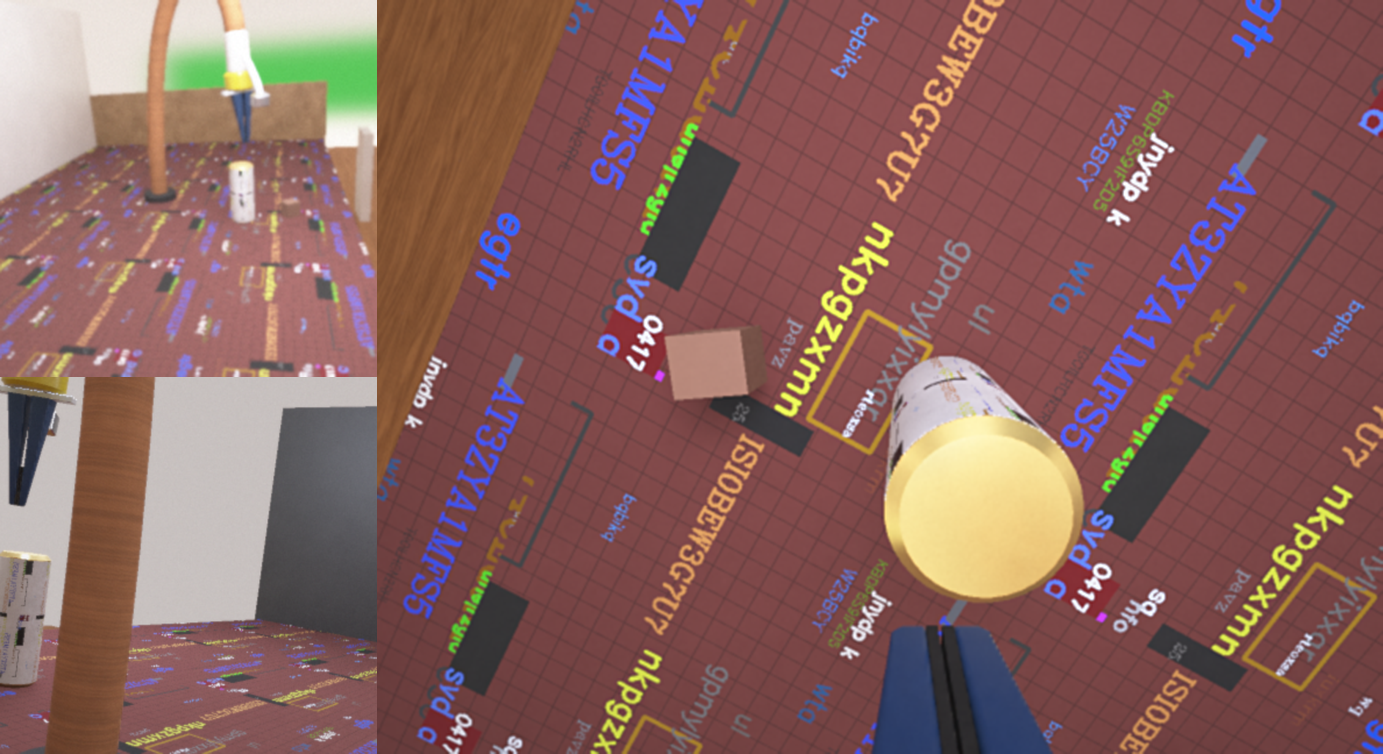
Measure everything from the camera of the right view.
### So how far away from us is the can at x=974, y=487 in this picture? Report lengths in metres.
0.137 m

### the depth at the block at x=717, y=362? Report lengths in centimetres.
23.6 cm

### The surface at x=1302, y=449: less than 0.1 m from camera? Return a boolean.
false

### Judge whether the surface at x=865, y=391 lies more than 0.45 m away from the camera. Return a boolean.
false

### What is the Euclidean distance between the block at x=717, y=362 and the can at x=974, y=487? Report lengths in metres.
0.143 m

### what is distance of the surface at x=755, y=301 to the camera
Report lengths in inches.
10.5 in

